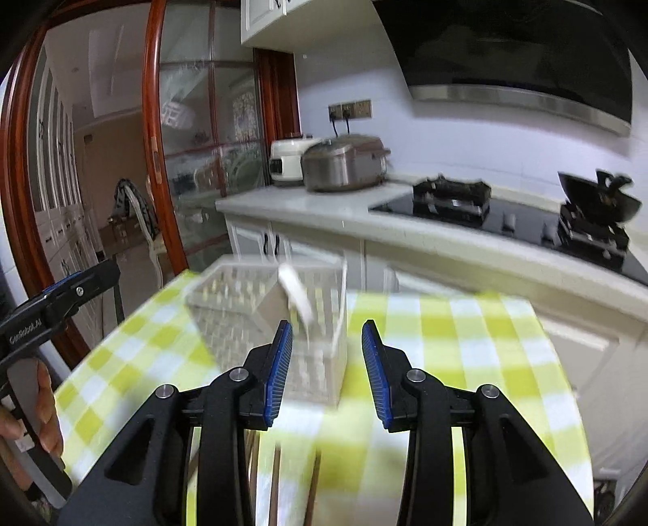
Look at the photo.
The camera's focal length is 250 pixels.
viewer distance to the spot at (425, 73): 63.7 centimetres
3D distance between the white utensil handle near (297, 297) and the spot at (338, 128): 116.7 centimetres
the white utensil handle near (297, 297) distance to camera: 25.2 centimetres
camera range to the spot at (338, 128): 114.3 centimetres
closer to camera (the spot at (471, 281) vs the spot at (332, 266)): The spot at (332, 266)
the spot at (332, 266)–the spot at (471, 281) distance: 34.8 centimetres
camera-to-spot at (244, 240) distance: 102.9 centimetres
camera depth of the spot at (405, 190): 83.8 centimetres
